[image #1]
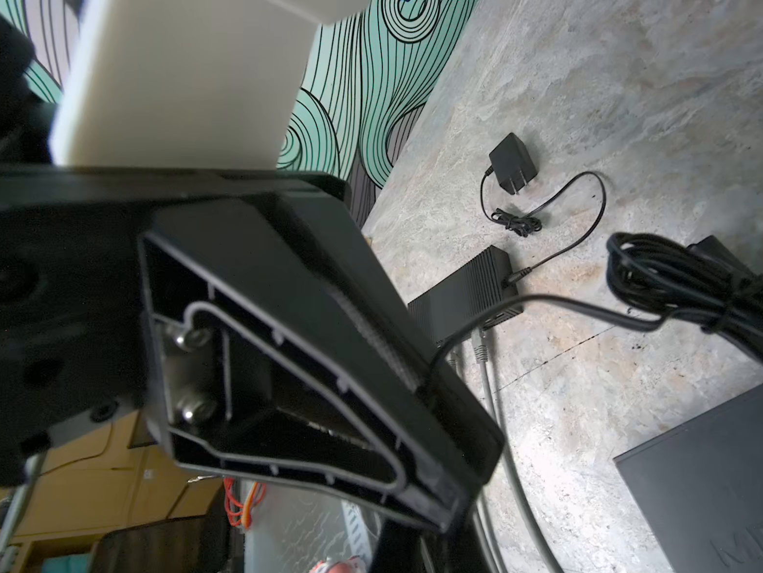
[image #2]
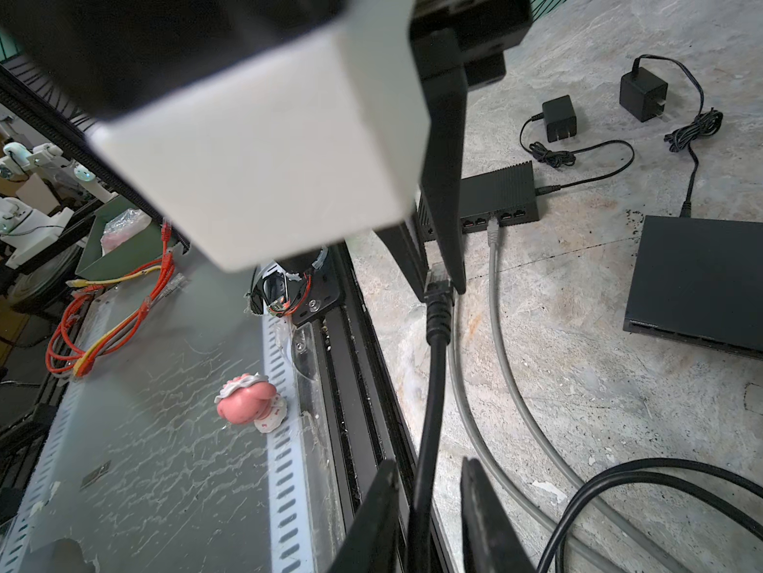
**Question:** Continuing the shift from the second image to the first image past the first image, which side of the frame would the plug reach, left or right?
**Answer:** left

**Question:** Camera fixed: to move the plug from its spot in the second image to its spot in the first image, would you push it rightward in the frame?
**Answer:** no

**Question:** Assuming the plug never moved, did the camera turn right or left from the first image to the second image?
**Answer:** left

